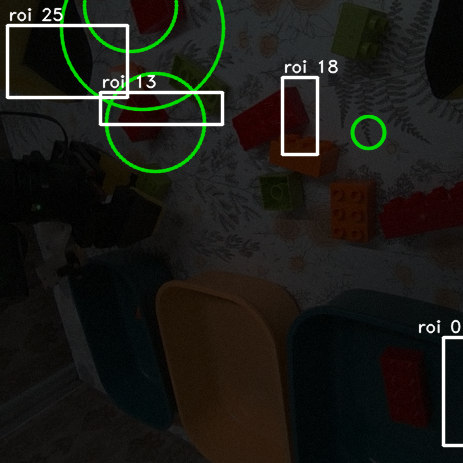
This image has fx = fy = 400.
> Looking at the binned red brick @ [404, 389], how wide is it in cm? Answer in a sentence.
In reality, the binned red brick @ [404, 389] is 3.5 cm wide.
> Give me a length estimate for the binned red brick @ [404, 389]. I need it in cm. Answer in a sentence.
The overall length of the binned red brick @ [404, 389] works out to 6.6 cm.
